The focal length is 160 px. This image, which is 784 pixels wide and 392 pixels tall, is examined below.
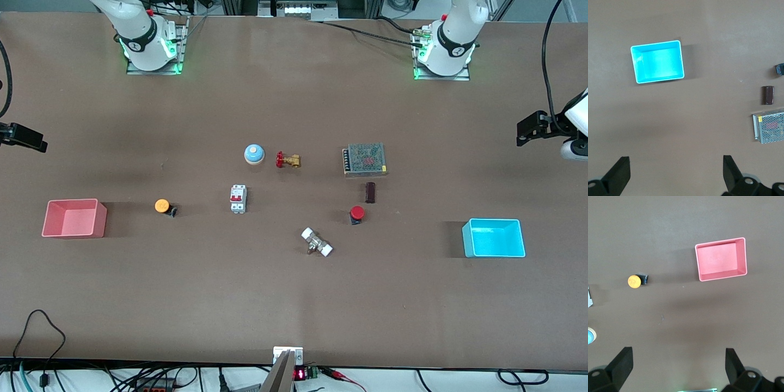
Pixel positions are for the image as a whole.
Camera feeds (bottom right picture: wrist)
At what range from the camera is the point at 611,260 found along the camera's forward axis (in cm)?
53.3

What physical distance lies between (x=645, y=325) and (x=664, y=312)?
0.300 feet

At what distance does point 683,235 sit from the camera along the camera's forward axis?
50.7 cm

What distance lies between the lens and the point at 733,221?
0.492 metres

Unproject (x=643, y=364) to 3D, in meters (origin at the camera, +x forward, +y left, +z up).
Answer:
(0.646, 0.174, -0.286)

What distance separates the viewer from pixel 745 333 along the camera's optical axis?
60.0cm

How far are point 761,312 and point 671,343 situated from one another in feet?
1.190

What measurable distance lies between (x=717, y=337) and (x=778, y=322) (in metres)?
0.237

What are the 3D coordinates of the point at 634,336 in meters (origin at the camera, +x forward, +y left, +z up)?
(0.612, 0.199, -0.164)

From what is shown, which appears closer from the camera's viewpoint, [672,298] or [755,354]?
[672,298]

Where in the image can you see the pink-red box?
(720, 259)

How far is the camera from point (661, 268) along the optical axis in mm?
538

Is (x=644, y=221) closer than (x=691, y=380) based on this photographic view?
Yes

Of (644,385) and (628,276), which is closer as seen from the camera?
(628,276)

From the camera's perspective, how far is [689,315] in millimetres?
583

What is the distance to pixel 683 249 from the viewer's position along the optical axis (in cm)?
51.9

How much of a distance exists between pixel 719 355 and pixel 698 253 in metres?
0.404

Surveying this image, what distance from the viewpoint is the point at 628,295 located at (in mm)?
567
